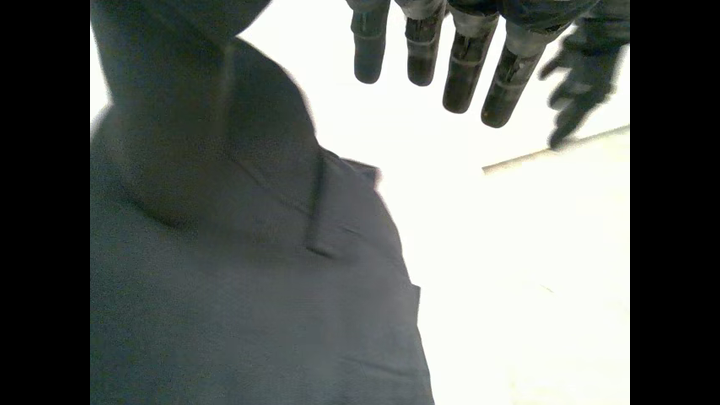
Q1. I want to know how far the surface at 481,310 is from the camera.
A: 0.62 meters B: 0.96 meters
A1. A

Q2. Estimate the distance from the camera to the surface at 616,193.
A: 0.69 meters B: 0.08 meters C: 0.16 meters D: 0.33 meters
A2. A

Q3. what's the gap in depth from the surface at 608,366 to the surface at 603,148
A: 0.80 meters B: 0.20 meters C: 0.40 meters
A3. B

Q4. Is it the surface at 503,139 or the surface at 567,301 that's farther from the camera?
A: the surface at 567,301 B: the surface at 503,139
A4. B

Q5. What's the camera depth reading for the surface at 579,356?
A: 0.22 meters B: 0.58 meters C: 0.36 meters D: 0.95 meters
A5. B

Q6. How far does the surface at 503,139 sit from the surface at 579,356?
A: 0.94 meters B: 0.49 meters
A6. B

